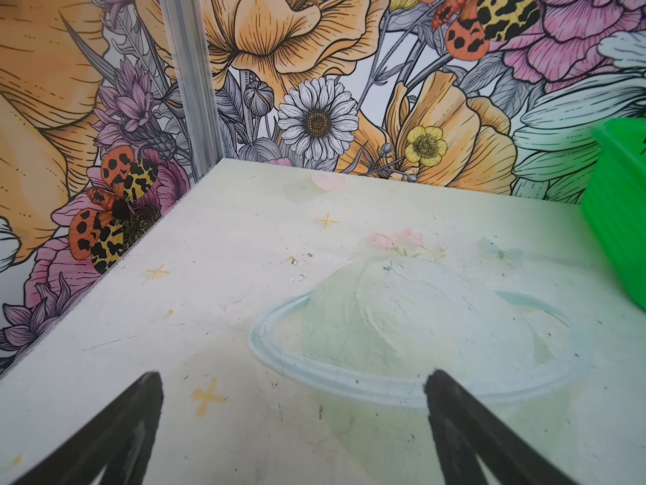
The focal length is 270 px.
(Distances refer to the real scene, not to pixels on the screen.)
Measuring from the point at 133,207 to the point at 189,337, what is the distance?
22.1 centimetres

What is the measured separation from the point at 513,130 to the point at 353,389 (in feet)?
1.28

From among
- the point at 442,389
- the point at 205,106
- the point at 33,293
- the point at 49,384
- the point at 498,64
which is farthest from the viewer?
the point at 205,106

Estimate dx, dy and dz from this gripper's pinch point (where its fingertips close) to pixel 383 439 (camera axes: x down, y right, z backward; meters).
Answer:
(0.068, 0.048, -0.086)

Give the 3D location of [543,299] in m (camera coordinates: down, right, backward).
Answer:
(0.049, 0.202, -0.277)

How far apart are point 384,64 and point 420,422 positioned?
15.01 inches

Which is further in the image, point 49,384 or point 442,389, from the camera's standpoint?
point 49,384

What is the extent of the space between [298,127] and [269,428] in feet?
1.28

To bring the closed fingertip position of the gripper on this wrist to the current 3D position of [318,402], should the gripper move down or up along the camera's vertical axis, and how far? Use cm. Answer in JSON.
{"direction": "down", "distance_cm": 5.5}

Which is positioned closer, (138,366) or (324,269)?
(138,366)

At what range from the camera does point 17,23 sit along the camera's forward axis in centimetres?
18.8

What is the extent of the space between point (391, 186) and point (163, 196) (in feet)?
1.13

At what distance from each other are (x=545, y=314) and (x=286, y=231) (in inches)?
10.08

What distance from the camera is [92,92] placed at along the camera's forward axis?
25.7cm

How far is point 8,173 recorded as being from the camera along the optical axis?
0.20 m

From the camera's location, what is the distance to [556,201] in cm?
44.2

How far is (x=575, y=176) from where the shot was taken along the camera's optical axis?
1.365 ft

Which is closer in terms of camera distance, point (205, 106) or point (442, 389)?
point (442, 389)

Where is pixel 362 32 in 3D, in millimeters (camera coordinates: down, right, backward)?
(-256, 50, -353)

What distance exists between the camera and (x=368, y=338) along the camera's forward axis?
0.23 meters

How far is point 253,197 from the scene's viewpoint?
1.204 feet

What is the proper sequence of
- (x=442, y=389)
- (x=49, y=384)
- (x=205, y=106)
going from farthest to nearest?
(x=205, y=106) > (x=49, y=384) > (x=442, y=389)

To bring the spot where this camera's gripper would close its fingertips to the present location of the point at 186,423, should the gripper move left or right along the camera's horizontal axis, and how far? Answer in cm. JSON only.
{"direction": "left", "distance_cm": 7.9}

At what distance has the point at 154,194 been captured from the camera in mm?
373

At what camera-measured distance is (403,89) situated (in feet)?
1.26

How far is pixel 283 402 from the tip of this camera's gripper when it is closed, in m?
0.11

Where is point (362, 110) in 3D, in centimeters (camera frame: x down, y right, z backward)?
(-18.5, 5.7, -40.9)
